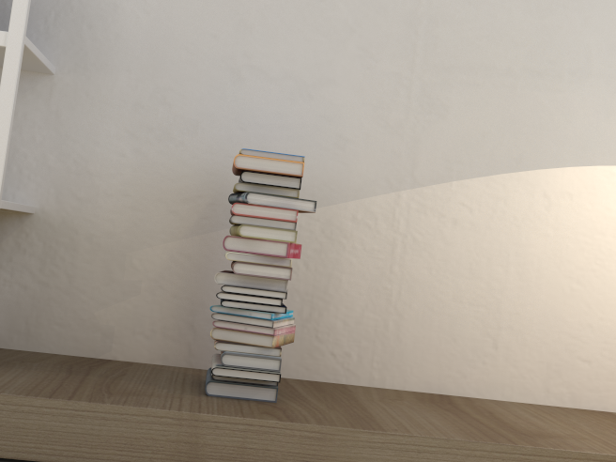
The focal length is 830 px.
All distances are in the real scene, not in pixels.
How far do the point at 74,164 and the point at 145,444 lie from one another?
107 centimetres

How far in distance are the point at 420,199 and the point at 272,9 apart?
32.4 inches

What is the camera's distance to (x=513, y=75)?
114 inches

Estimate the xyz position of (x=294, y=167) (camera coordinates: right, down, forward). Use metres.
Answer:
(-0.04, -0.18, 2.36)

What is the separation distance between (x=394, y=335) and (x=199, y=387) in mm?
742

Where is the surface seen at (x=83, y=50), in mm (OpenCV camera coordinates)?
(-751, -603, 2746)

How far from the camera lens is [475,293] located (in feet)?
9.44

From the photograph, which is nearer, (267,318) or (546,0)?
(267,318)

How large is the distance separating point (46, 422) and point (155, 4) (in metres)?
1.44

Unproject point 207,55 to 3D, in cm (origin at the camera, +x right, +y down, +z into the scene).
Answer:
(-34, -59, 279)

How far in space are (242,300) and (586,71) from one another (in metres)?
1.51

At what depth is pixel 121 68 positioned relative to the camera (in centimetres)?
276

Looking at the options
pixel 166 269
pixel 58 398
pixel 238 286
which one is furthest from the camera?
pixel 166 269

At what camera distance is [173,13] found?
109 inches

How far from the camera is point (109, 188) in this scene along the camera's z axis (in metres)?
2.75

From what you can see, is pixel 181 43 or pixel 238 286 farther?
pixel 181 43

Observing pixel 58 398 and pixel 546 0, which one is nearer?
pixel 58 398

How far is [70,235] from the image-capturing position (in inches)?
108

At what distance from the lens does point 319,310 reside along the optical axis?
9.25 feet

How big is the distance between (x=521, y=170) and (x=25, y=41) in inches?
66.1

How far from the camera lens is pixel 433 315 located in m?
2.86

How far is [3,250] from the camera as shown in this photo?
107 inches

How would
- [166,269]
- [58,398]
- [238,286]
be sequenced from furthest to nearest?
[166,269] → [238,286] → [58,398]
